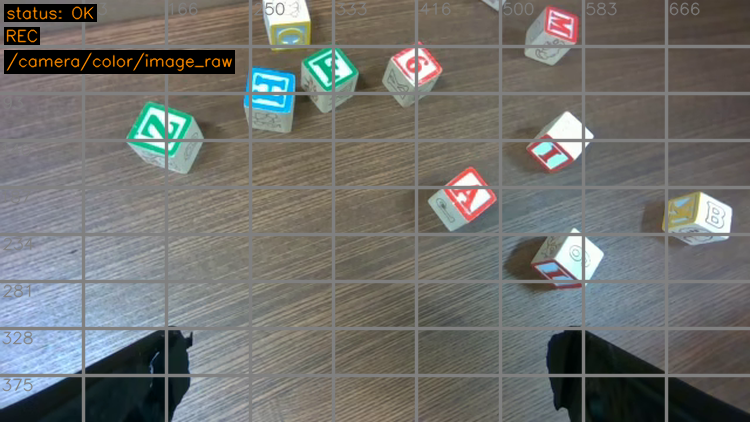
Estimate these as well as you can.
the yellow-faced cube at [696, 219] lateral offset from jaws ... 246 mm right.
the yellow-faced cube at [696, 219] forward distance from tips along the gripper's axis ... 186 mm.
